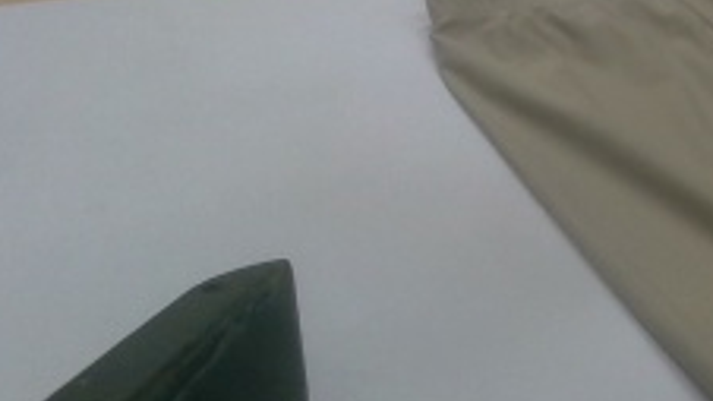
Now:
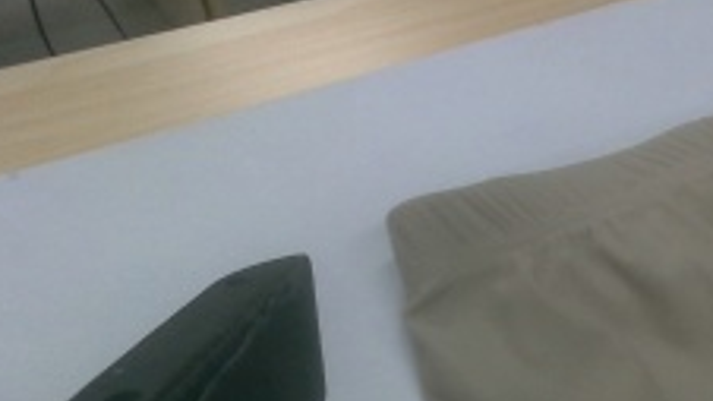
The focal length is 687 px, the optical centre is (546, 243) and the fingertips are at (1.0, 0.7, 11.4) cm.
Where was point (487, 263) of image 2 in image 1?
[482, 14]
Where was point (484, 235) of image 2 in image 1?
[481, 1]
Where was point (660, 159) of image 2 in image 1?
out of view
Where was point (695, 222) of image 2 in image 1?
[612, 10]
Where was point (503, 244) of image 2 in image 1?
[492, 6]
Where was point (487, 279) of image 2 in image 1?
[481, 22]
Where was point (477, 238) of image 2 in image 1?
[477, 1]
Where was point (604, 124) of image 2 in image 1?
out of view
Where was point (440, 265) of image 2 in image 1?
[454, 9]
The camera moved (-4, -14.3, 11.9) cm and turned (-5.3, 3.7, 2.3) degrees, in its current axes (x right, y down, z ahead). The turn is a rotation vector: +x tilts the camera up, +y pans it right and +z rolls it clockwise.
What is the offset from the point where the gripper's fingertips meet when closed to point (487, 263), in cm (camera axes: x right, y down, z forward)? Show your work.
Match in image 1: (482, 14)
Lens distortion: small
Without the rotation = (482, 14) rotated by (5.3, -3.7, -2.3) degrees = (423, -58)
Disparity in y = -58 - 263 = -321 px
Pixels from centre = -58 - 243 = -301 px
Depth = (focal length * move down - pixels from centre * move ahead) / disparity = (687 * (-14.3) - (-301) * 11.9) / (-321) = (-9824.1 - (-3581.9)) / (-321) = -6242.2 / (-321) = 19.4 cm
Right of the camera = (x - centre x) * depth / focal length = (487 - 546) * 19.4 / 687 = -1.7 cm
Down from the camera = (y - centre y) * depth / focal length = (263 - 243) * 19.4 / 687 = 0.6 cm
Offset = (right, down, depth) - fingertips = (-1.7, 0.6, 19.4) - (1.0, 0.7, 11.4) = (-2.7, -0.1, 8.0) cm
Is that point where the fingertips would close? no
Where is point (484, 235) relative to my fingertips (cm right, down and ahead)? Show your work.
Match in image 1: (481, 1)
Lens distortion: small
Without the rotation = (481, 1) rotated by (5.3, -3.7, -2.3) degrees = (421, -72)
Disparity in y = -72 - 235 = -307 px
Pixels from centre = -72 - 243 = -315 px
Depth = (focal length * move down - pixels from centre * move ahead) / disparity = (687 * (-14.3) - (-315) * 11.9) / (-307) = (-9824.1 - (-3748.5)) / (-307) = -6075.6 / (-307) = 19.8 cm
Right of the camera = (x - centre x) * depth / focal length = (484 - 546) * 19.8 / 687 = -1.8 cm
Down from the camera = (y - centre y) * depth / focal length = (235 - 243) * 19.8 / 687 = -0.2 cm
Offset = (right, down, depth) - fingertips = (-1.8, -0.2, 19.8) - (1.0, 0.7, 11.4) = (-2.8, -0.9, 8.4) cm
Is that point where the fingertips would close? no
